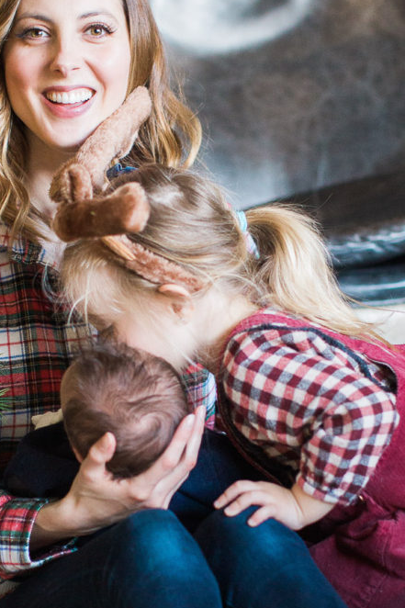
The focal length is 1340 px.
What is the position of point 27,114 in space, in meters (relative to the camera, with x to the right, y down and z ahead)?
(-0.20, -0.22, 1.55)

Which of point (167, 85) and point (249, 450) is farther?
point (167, 85)

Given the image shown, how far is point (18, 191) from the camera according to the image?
1.56 m

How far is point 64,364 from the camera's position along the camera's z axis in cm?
153

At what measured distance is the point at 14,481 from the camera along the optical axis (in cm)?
135

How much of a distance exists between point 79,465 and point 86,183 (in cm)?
28

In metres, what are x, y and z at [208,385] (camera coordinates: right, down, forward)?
(0.01, 0.08, 1.33)

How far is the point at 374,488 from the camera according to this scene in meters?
1.31

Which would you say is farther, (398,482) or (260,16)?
(260,16)

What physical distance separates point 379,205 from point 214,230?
110 cm

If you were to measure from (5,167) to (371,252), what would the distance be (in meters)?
0.88

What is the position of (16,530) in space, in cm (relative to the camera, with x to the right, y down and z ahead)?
(-18, 22, 128)

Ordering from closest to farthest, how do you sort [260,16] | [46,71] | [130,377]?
[130,377]
[46,71]
[260,16]

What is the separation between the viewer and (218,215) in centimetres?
134

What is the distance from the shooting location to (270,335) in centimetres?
126

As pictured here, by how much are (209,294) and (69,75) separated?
354 mm

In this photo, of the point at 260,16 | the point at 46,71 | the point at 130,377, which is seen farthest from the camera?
the point at 260,16

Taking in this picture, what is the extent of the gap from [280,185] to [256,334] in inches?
60.3

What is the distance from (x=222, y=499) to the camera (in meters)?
1.22

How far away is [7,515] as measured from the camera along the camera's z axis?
1.29 meters

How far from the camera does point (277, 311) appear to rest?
52.4 inches

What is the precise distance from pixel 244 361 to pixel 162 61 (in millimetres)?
553

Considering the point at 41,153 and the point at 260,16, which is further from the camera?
the point at 260,16
